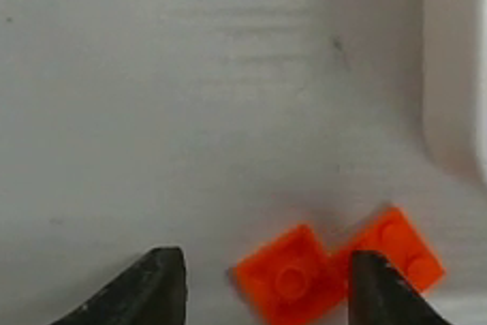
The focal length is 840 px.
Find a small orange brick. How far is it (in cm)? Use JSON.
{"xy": [289, 281], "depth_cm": 15.3}
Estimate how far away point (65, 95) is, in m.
0.15
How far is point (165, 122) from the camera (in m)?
0.15
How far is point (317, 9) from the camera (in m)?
0.15
